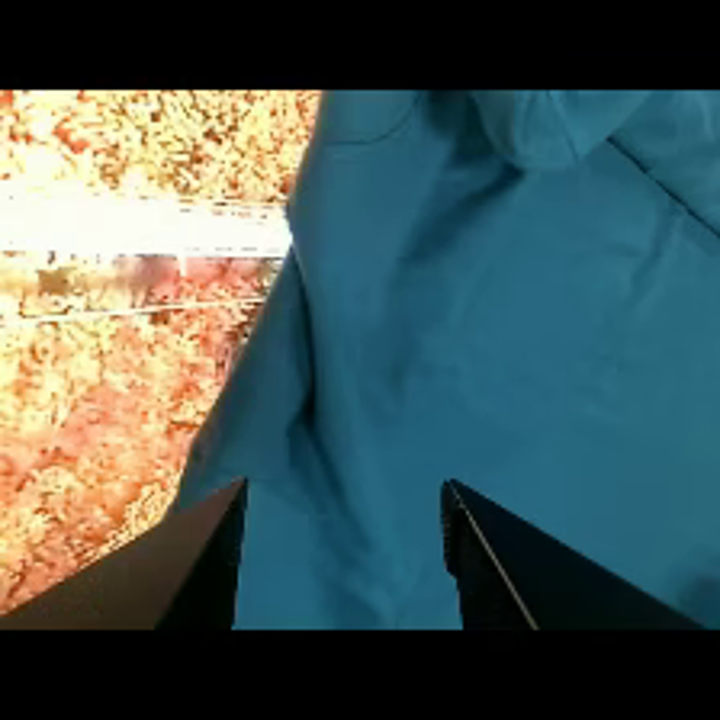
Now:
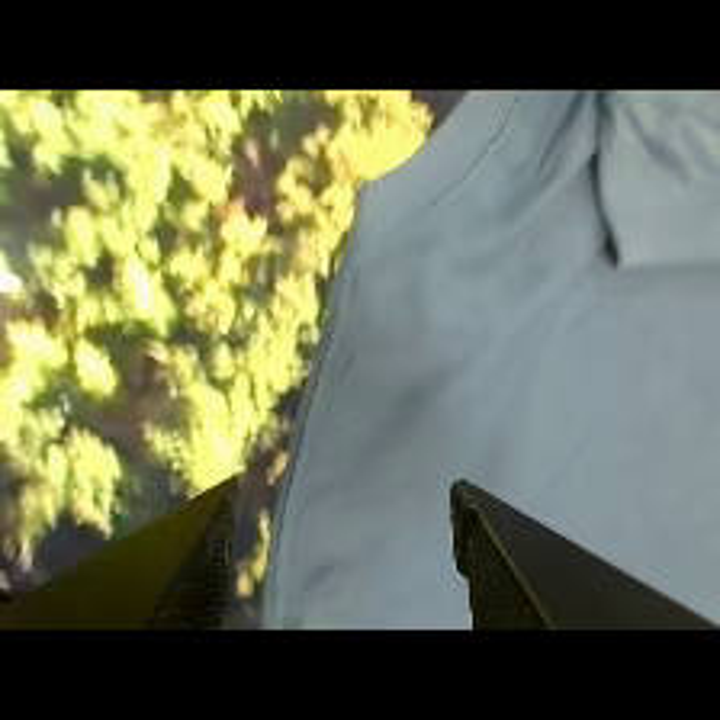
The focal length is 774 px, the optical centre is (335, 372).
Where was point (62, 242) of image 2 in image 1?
out of view
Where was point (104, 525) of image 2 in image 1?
out of view
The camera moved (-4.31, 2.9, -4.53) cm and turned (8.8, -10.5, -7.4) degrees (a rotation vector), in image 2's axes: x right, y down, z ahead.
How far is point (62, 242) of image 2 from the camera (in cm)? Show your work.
Same point in image 1: out of view, so can't triangulate
Depth ≈ 27.0 cm
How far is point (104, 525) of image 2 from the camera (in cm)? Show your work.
Same point in image 1: out of view, so can't triangulate
Depth ≈ 29.8 cm
